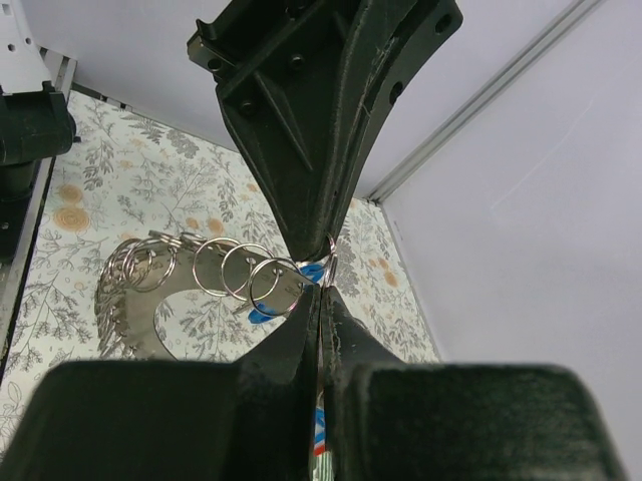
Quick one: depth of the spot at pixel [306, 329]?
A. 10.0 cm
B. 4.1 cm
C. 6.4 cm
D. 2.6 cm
A
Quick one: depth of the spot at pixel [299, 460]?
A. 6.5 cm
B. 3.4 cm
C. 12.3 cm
A
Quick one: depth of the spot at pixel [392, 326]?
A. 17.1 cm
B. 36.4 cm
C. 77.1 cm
C
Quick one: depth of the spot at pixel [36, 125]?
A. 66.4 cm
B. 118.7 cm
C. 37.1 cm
C
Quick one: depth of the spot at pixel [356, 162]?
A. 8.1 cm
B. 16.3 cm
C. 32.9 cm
B
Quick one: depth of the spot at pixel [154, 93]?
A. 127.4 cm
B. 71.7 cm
B
